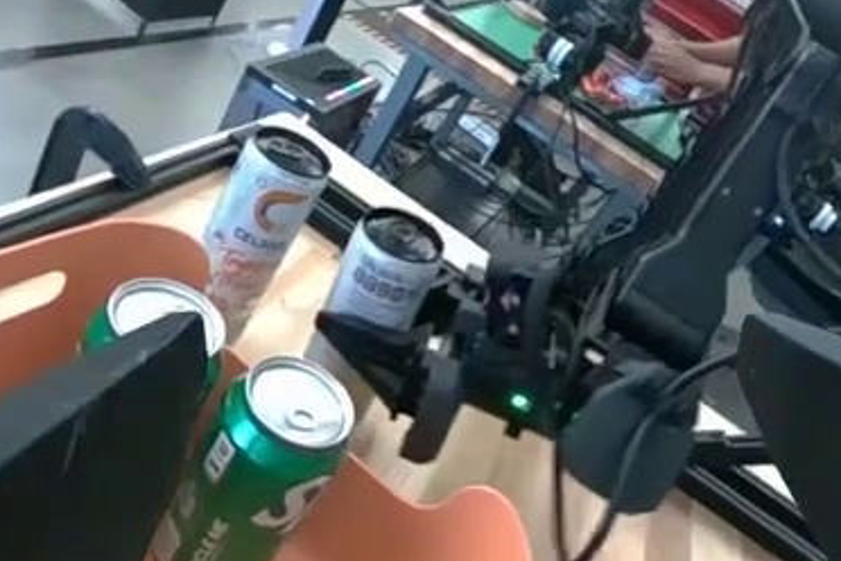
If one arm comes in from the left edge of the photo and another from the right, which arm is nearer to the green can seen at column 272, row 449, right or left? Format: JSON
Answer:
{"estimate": "left"}
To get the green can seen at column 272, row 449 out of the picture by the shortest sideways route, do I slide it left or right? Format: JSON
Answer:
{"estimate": "left"}
